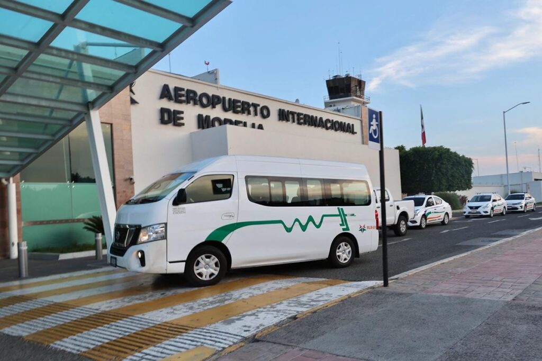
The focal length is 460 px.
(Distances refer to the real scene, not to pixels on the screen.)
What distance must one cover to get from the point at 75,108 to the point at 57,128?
1717 millimetres

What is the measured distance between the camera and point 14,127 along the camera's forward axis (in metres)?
12.4

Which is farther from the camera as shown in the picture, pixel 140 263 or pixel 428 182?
pixel 428 182

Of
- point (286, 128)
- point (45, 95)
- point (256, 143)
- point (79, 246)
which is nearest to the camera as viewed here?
point (45, 95)

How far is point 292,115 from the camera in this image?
28469mm

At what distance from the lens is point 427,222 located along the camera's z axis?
824 inches

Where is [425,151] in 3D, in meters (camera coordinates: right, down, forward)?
(17.13, -3.25, 50.56)

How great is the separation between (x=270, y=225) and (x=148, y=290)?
8.58 ft

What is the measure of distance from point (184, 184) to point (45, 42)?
3.86 meters

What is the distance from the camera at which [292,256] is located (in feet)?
31.1

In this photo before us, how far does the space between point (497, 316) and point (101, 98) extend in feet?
33.4

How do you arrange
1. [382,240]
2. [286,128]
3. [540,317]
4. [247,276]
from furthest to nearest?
[286,128]
[247,276]
[382,240]
[540,317]

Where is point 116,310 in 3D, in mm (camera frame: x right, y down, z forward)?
(-2309, 1945, 6840)

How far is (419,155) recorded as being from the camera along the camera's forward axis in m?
50.8

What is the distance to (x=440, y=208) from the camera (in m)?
21.7

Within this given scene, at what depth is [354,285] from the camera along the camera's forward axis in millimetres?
7668

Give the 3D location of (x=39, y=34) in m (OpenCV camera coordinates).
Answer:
(-4.39, -2.76, 8.66)

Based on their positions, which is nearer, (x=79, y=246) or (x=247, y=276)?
(x=247, y=276)

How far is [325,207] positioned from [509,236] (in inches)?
327

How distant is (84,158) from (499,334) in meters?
17.3

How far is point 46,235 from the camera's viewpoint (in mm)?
17109

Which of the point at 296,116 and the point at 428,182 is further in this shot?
the point at 428,182

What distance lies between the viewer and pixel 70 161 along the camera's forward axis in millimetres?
18188
